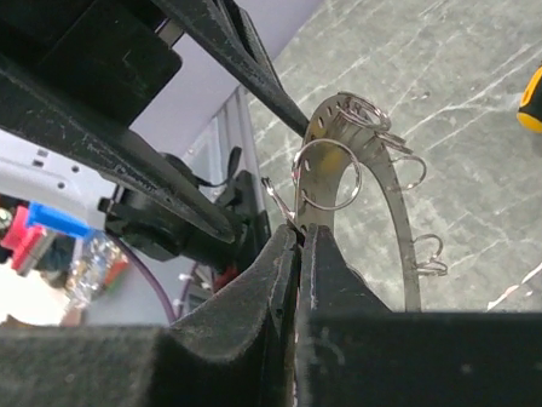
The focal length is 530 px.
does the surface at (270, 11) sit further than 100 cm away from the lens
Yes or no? No
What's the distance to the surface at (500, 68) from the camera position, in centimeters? 37.1 cm
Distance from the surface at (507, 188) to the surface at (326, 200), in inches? 8.5 in
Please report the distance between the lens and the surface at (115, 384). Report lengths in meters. 0.033 m
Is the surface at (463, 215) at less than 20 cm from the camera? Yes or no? No
